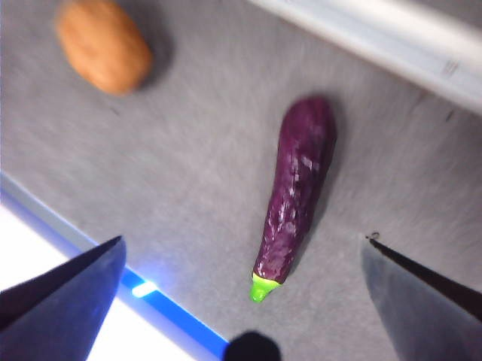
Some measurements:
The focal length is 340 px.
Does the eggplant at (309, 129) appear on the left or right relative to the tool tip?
Right
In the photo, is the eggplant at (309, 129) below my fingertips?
No
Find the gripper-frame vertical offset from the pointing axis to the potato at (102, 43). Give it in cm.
7.5 centimeters up
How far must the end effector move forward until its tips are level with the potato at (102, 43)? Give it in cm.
~16.2 centimeters
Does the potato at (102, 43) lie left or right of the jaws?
Left
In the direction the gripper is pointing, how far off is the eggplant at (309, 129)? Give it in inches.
~5.0 inches
